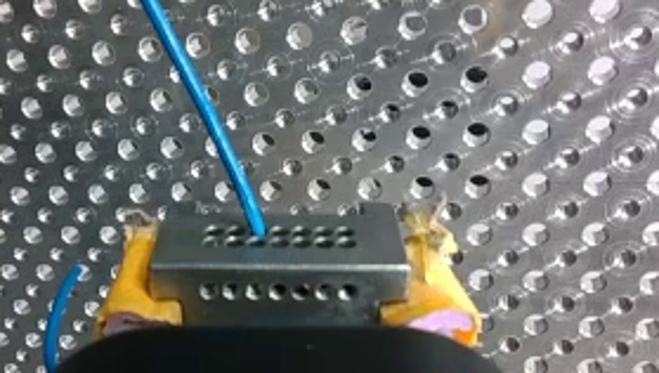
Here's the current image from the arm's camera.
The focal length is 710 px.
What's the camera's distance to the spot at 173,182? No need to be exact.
29 centimetres
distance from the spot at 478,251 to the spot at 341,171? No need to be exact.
6 centimetres
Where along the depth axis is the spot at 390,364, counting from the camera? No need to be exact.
8 centimetres
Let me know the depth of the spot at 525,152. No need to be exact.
26 centimetres
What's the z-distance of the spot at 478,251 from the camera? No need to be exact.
28 centimetres
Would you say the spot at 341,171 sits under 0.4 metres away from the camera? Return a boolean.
true
